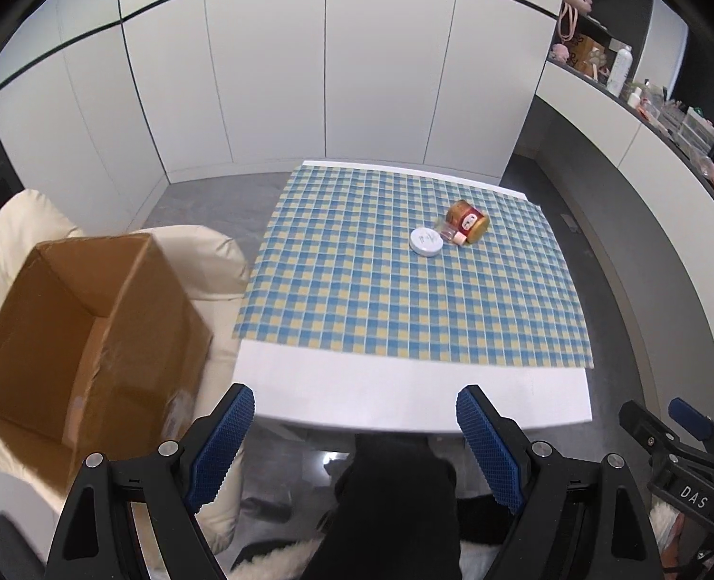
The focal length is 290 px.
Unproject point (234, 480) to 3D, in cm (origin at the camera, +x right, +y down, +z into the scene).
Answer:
(-17.5, 26.6, 32.2)

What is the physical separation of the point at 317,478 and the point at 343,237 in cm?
61.8

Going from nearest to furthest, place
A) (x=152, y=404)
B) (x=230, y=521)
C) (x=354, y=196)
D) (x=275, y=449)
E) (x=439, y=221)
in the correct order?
(x=152, y=404) → (x=230, y=521) → (x=439, y=221) → (x=354, y=196) → (x=275, y=449)

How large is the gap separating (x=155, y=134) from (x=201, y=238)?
124.6 cm

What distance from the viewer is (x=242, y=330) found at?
38.3cm

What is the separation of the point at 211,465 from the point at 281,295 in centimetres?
35.6

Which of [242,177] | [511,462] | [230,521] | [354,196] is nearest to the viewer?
[511,462]

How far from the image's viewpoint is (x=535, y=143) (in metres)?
1.641

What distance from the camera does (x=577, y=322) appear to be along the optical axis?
1.392 feet

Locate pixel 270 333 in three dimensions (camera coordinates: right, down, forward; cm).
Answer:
(-11.7, 5.8, 38.0)

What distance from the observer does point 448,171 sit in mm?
1340

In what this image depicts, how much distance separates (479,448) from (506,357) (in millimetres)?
346

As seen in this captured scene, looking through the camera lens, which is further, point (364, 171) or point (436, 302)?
point (364, 171)

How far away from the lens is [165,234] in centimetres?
38.3

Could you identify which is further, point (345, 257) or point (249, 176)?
point (249, 176)

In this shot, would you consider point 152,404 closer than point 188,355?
Yes

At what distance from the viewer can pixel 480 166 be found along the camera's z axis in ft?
4.256

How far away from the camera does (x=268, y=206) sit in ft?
3.940

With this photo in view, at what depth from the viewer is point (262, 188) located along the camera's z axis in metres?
1.270

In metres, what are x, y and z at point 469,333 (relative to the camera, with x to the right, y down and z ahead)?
(0.163, 0.061, 0.400)

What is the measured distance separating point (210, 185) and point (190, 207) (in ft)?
0.589

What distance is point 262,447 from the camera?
0.690 m

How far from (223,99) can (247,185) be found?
454mm
